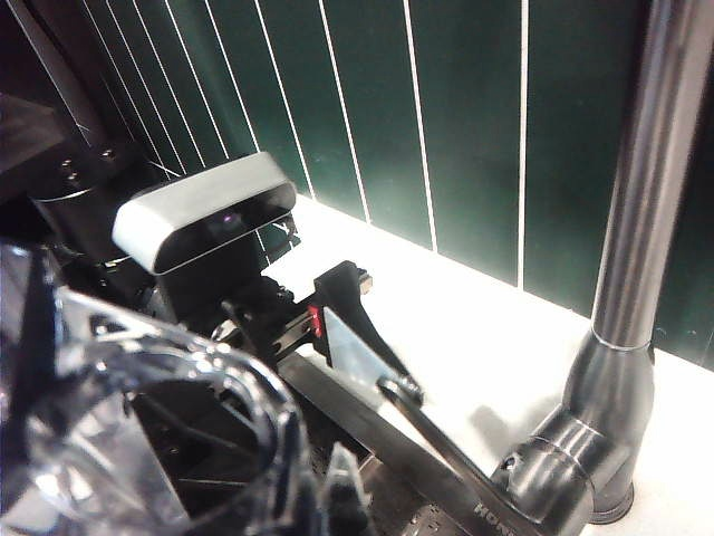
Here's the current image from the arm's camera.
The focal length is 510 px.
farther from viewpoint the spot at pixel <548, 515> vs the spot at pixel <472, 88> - The spot at pixel <472, 88>.
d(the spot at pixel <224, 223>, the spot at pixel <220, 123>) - 15.2in.
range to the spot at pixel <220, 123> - 22.1in.
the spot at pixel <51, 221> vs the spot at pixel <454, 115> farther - The spot at pixel <454, 115>.
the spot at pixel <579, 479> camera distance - 9.1in.
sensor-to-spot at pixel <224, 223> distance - 8.5in.
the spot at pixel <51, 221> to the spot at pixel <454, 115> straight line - 9.3in.
